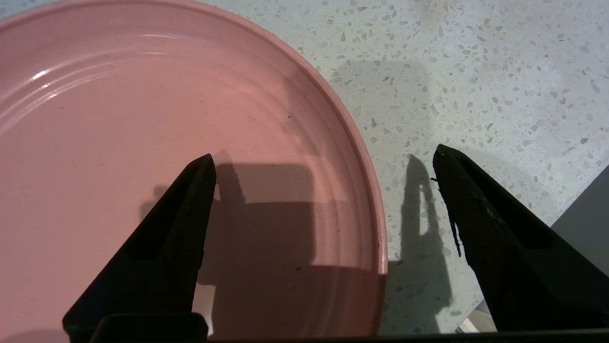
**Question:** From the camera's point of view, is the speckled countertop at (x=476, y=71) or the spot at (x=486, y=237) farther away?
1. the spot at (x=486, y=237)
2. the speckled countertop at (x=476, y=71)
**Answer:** 2

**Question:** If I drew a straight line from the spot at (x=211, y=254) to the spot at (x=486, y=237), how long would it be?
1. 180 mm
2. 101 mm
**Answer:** 2

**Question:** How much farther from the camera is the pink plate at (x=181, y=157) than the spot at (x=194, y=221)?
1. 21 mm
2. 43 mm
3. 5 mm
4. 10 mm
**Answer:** 2

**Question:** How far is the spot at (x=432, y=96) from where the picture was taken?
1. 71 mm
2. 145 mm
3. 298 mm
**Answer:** 2

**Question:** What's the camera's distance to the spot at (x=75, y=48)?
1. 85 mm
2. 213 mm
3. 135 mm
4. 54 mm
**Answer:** 3

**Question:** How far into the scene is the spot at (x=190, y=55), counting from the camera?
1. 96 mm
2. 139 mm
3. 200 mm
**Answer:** 2

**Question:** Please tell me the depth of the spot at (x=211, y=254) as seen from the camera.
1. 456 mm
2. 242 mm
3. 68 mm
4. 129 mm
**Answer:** 4

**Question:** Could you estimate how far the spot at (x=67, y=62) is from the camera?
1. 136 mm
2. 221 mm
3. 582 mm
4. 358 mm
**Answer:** 1

